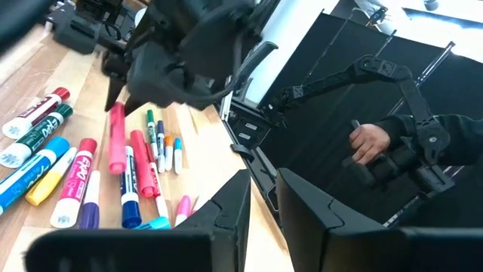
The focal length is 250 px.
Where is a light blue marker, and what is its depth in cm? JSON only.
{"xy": [19, 181], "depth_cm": 20.2}
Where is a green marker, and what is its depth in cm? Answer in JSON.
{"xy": [152, 127], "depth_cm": 40.9}
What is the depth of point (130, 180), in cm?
27.4
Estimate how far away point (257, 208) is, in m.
0.41
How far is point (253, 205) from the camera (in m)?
0.41
